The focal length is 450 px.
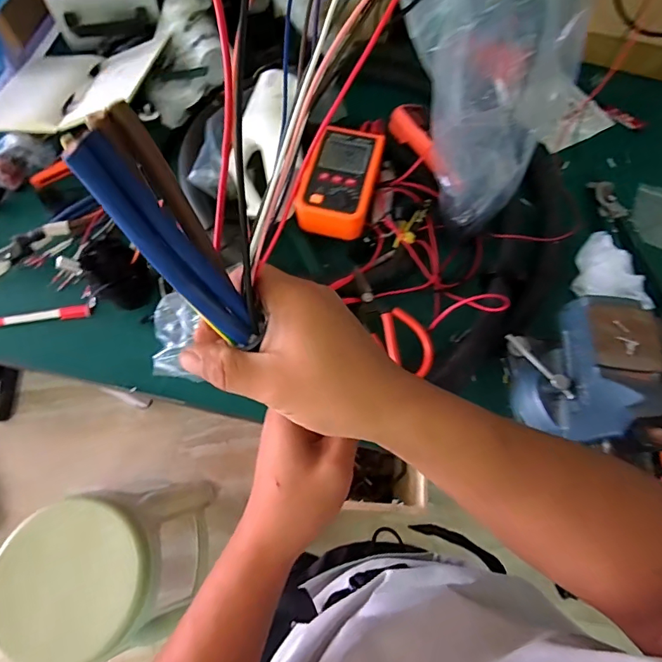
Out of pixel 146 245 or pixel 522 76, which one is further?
pixel 522 76

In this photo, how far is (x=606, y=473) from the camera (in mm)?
256

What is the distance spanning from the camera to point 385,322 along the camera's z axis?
24.01 inches

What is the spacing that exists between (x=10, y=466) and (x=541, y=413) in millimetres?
1478

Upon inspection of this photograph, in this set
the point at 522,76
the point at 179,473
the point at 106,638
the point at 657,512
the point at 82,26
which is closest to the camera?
the point at 657,512

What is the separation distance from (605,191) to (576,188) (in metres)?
0.042

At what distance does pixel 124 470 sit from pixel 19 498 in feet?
0.971

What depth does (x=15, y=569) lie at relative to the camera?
844 mm

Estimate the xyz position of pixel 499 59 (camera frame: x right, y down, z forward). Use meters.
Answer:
(0.265, -0.427, 0.687)

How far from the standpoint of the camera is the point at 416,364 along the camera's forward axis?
601 mm

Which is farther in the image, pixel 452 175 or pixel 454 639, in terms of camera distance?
pixel 452 175

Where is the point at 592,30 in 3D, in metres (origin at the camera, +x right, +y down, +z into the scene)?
(0.414, -0.478, 0.693)

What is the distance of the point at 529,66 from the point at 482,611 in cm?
70.9

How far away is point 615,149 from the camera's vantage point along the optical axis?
77.7cm

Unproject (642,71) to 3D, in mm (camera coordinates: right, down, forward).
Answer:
(584, -487, 826)

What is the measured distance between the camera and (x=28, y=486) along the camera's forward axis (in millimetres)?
1364

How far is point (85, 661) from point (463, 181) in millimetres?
1009

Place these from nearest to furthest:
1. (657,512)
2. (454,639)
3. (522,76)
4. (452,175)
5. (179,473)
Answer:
1. (657,512)
2. (454,639)
3. (452,175)
4. (522,76)
5. (179,473)

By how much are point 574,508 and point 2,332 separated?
2.316ft

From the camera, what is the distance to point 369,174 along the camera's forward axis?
64.6cm

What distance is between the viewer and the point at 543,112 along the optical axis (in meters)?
0.724

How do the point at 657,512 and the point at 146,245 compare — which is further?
the point at 657,512

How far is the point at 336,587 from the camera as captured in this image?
436mm
